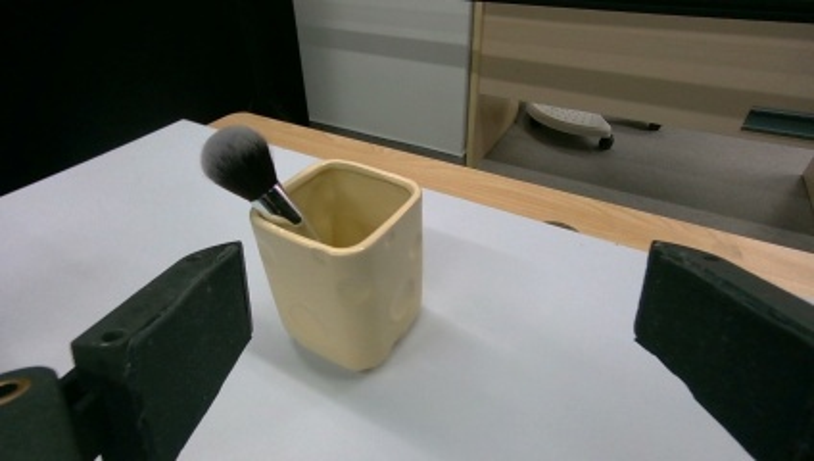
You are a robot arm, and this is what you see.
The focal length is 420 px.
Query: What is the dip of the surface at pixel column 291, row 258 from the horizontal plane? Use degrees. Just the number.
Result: 90
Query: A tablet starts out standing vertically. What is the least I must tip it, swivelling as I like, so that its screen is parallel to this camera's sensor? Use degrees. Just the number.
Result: 37
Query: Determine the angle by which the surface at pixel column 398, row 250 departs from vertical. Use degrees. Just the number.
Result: 1
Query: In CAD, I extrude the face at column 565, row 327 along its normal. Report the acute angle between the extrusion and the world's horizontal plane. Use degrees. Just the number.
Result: 90
